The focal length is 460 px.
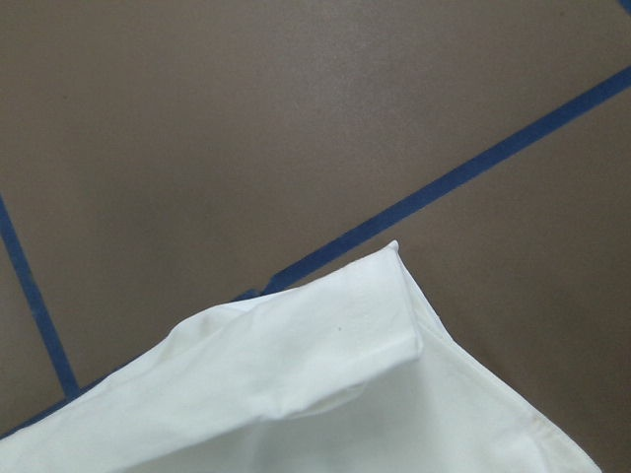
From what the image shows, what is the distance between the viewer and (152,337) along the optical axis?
268mm

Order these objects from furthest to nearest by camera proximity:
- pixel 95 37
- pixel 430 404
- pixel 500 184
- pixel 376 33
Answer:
pixel 95 37 → pixel 376 33 → pixel 500 184 → pixel 430 404

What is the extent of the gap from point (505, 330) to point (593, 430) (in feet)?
0.201

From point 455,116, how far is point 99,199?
226 millimetres

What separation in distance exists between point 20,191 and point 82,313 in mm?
98

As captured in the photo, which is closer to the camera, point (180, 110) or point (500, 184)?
point (500, 184)

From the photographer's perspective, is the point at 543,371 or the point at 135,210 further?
the point at 135,210

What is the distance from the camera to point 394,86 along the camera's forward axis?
0.273 meters

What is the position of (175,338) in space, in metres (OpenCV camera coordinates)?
(-0.080, 0.059, 0.260)

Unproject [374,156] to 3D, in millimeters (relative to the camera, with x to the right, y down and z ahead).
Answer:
(34, -46, 266)

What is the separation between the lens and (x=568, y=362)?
0.230m

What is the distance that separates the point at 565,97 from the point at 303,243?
169mm

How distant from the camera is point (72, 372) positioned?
27.3cm

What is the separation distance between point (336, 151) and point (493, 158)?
0.089m

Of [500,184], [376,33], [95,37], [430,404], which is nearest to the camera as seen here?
[430,404]

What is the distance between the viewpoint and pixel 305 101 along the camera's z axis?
0.280 metres

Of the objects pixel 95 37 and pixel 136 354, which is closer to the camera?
pixel 136 354

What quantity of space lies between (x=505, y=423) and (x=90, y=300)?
0.799ft

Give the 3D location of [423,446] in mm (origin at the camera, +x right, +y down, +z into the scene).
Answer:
(53, 105, 225)

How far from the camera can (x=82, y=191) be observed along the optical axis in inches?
11.63

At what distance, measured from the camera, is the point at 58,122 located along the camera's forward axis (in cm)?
30.9

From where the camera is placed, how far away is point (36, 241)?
0.294 m

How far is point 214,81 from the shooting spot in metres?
0.294
